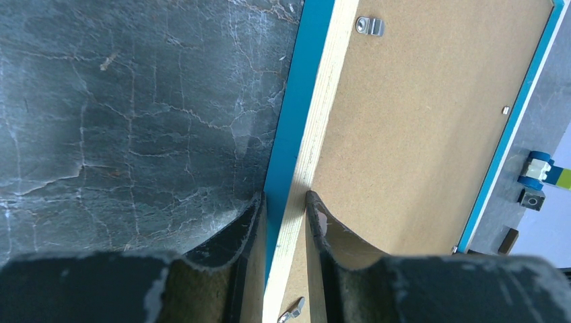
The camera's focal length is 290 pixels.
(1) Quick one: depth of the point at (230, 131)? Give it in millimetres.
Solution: 131 mm
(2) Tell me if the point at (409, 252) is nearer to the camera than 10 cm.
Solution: No
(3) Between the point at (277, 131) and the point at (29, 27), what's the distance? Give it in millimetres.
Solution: 95 mm
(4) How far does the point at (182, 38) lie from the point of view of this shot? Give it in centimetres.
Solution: 11 cm
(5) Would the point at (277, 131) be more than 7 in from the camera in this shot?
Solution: No
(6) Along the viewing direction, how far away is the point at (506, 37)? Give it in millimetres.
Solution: 267 mm
